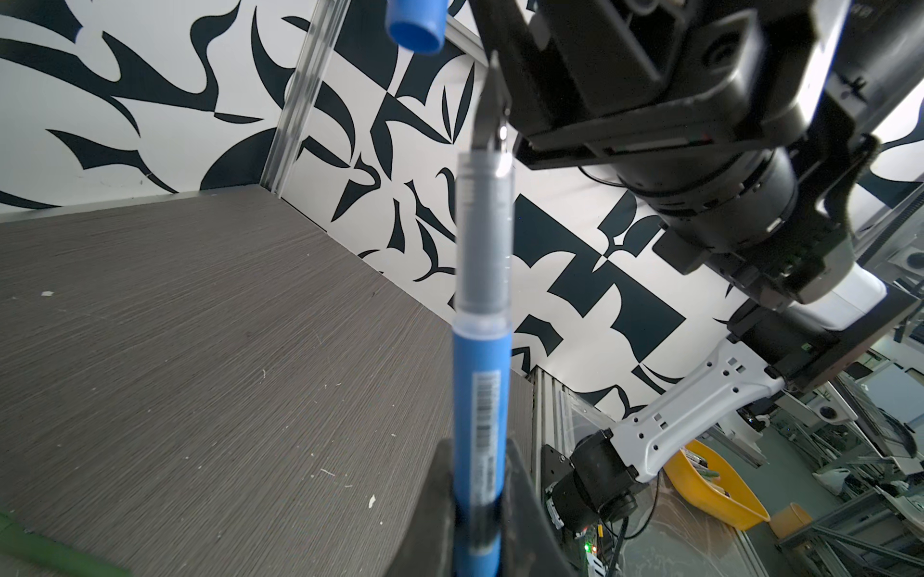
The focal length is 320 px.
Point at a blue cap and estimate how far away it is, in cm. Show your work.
Position in the image: (405, 25)
Edge pixels: (386, 26), (444, 26)
Size in pixels = 444 - 386 = 58 px
Physical size ~ 1.3 cm
Distance from the camera = focal length * physical size / size in pixels = 320 * 1.3 / 58 = 7.2 cm
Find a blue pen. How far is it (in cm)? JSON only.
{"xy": [485, 261], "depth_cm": 5.5}
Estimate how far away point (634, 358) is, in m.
0.721
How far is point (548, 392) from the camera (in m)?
0.715
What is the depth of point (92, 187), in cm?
44.5
